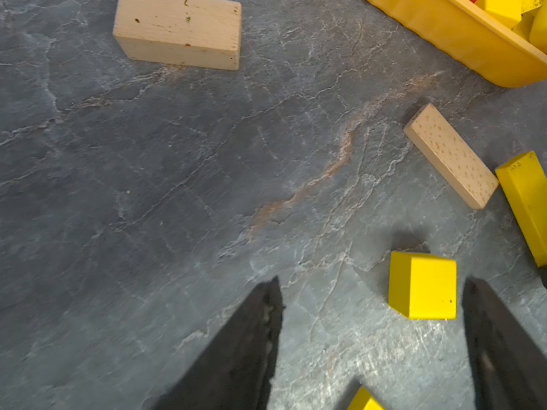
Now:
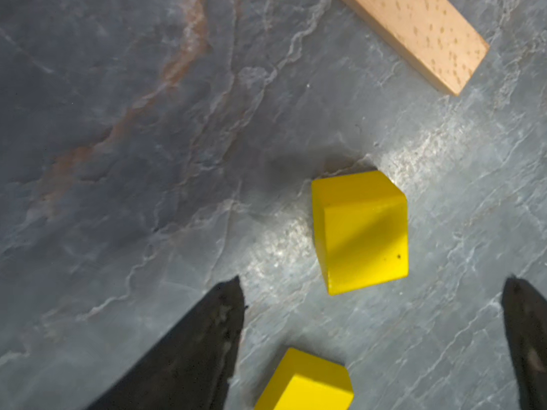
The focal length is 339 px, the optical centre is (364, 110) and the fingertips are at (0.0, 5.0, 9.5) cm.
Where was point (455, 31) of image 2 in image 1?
[480, 170]
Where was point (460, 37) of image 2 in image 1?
[483, 174]
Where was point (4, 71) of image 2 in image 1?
[256, 154]
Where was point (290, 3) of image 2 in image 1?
[392, 144]
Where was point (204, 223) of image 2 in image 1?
[327, 266]
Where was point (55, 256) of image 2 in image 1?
[244, 266]
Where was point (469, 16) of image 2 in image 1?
[486, 164]
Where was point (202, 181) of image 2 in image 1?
[331, 237]
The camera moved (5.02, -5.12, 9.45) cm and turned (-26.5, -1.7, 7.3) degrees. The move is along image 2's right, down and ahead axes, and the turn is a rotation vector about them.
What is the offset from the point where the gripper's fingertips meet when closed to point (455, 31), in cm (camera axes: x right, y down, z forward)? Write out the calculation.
In image 1: (480, 170)
Lens distortion: small
Without the rotation = (480, 170) rotated by (26.5, 1.7, -7.3) degrees = (493, -7)
Parallax in x = 493 - 455 = 38 px
Pixels from centre = 493 - 364 = 129 px
Depth = (focal length · move right - pixels from centre · move ahead) / parallax = (339 · 5.02 - 129 · 9.45) / 38 = (1701.78 - 1219.05) / 38 = 482.73 / 38 = 12.7 cm
Right of the camera ≈ 3.4 cm
Down from the camera ≈ -2.7 cm
Offset = (right, down, depth) - fingertips = (3.4, -2.7, 12.7) - (0.0, 5.0, 9.5) = (3.4, -7.7, 3.2) cm
Would closing now pinch that exact spot? no
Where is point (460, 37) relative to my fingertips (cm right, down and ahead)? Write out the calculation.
In image 1: (483, 174)
Lens distortion: small, but non-square pixels can throw off triangulation
Estimated depth ≈ 13.6 cm
Right of the camera ≈ 3.9 cm
Down from the camera ≈ -2.7 cm
Offset = (right, down, depth) - fingertips = (3.9, -2.7, 13.6) - (0.0, 5.0, 9.5) = (3.9, -7.7, 4.1) cm
Would closing now pinch that exact spot? no
